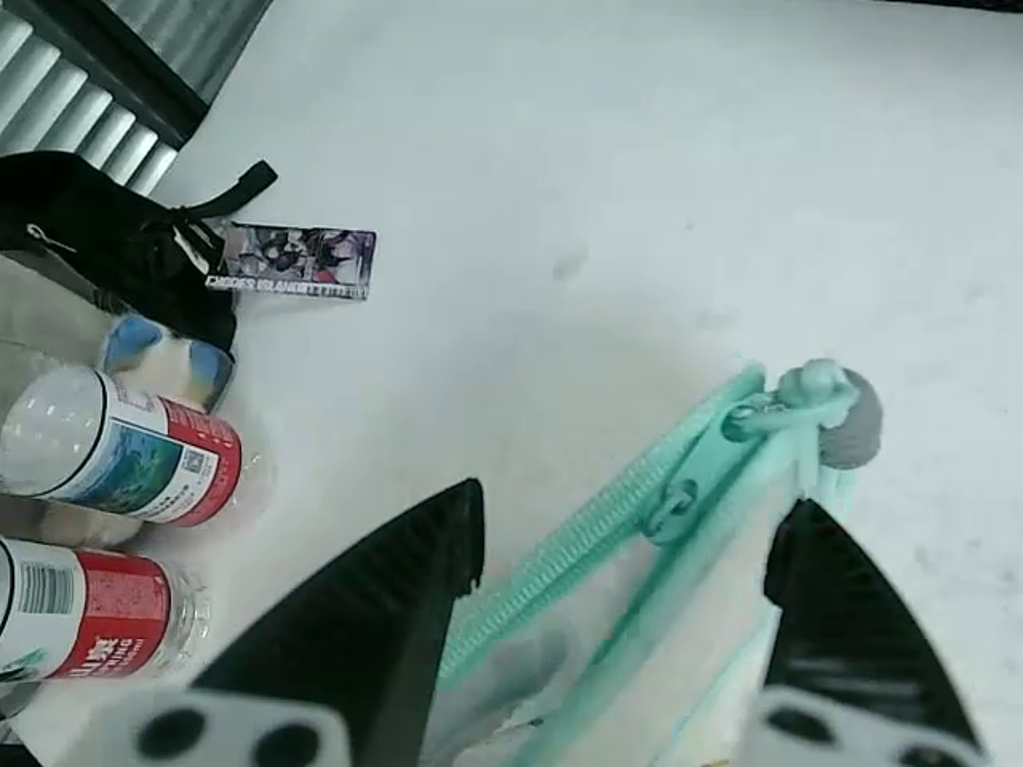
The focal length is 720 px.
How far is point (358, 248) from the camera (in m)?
0.485
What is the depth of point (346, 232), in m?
0.490
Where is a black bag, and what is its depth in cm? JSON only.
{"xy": [114, 240], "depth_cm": 43.6}
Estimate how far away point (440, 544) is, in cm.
11.7
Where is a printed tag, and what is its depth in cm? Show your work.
Pixel: (296, 259)
Opposite edges: (222, 255), (372, 265)
Size in pixels = √((372 - 222)² + (265 - 255)²) = 150 px
Real size ≈ 10.4 cm
Distance from the camera = focal length × real size / size in pixels = 720 × 10.4 / 150 = 49.9 cm
